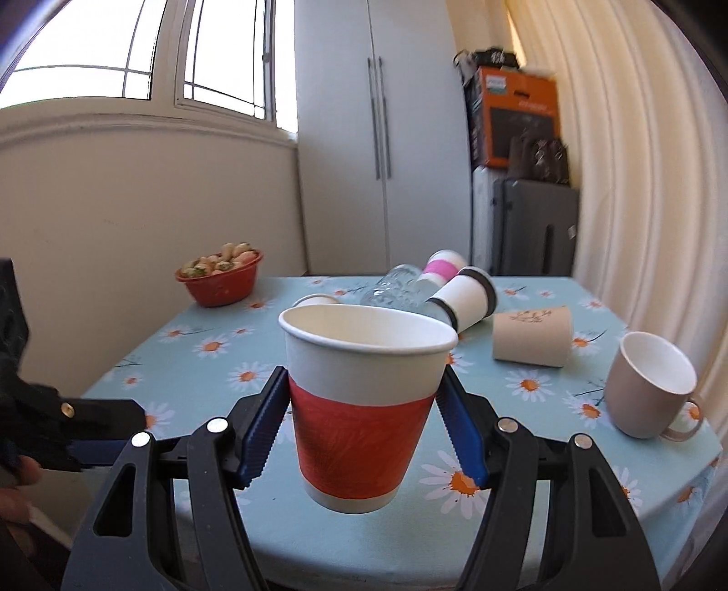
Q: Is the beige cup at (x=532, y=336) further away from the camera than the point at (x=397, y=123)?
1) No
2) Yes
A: 1) No
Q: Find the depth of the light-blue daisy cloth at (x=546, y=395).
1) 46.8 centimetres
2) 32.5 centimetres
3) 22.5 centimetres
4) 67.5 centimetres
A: 3) 22.5 centimetres
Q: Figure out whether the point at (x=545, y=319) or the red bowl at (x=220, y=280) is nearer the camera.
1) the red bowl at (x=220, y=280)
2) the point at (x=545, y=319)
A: 2) the point at (x=545, y=319)
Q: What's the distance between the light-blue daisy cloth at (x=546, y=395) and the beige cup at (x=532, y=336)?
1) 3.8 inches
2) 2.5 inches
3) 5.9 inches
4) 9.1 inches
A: 2) 2.5 inches
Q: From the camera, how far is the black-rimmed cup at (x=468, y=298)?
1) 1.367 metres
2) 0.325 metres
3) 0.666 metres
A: 2) 0.325 metres
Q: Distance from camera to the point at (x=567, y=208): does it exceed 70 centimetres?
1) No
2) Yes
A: 2) Yes
